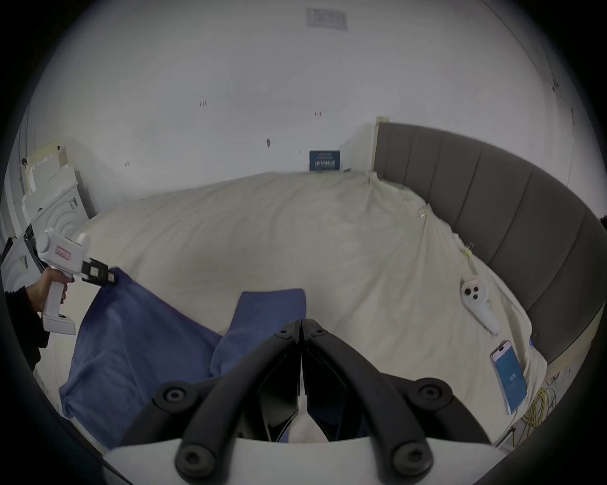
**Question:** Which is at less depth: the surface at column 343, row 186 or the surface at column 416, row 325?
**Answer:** The surface at column 416, row 325.

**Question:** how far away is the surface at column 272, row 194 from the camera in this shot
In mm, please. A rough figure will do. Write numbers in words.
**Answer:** Six hundred fifty-eight millimetres.

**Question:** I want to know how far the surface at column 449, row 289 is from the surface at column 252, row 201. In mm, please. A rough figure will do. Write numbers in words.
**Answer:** Six hundred twenty-six millimetres.

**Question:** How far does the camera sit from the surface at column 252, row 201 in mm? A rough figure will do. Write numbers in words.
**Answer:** Six hundred eight millimetres.

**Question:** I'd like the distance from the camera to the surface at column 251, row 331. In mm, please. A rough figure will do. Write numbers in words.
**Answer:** Two hundred forty-one millimetres.

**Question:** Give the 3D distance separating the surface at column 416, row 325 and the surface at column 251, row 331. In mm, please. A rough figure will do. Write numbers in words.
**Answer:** Two hundred sixty-three millimetres.

